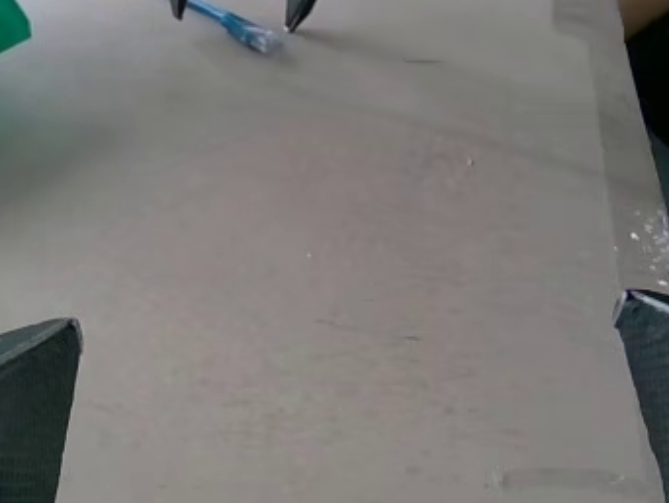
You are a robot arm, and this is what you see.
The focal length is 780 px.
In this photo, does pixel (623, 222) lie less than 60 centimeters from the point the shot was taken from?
yes
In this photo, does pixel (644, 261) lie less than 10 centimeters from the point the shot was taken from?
no
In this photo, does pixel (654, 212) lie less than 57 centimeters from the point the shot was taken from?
yes
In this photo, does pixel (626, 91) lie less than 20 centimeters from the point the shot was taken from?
no
